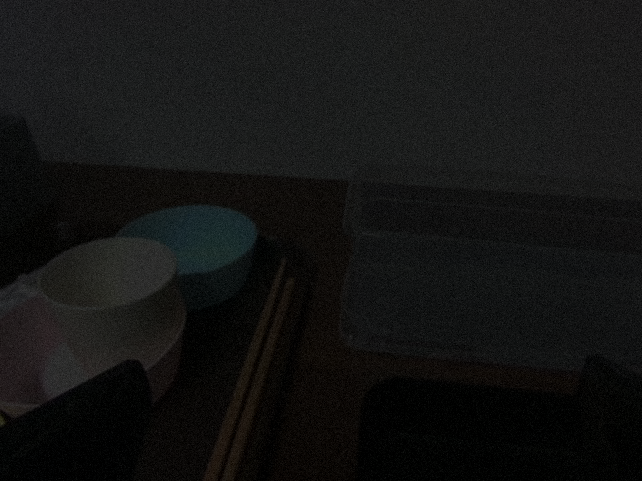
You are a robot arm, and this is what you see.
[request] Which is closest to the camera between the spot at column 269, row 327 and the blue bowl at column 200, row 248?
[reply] The spot at column 269, row 327.
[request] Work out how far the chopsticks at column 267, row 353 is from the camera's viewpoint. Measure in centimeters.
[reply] 32.1 cm.
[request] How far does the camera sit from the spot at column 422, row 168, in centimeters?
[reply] 59.4 cm.
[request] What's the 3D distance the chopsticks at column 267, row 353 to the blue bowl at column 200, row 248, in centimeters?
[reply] 15.9 cm.
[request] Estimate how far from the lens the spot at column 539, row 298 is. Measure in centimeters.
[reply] 31.2 cm.
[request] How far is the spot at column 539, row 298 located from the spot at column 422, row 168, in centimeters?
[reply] 31.7 cm.
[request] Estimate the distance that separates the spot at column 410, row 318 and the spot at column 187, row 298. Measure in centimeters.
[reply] 17.8 cm.
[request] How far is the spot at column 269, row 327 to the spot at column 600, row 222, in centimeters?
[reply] 30.7 cm.
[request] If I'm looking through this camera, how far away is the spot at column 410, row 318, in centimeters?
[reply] 34.6 cm.
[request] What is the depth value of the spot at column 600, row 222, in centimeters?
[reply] 37.5 cm.
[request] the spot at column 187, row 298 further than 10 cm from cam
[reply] Yes.
